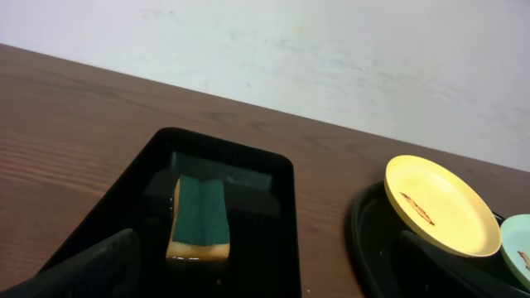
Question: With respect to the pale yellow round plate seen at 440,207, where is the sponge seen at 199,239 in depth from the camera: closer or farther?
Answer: Closer

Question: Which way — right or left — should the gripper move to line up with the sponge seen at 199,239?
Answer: Left

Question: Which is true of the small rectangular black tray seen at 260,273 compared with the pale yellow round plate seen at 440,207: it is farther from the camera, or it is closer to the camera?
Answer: Closer

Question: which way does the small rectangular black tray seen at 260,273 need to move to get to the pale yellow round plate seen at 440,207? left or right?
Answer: Right

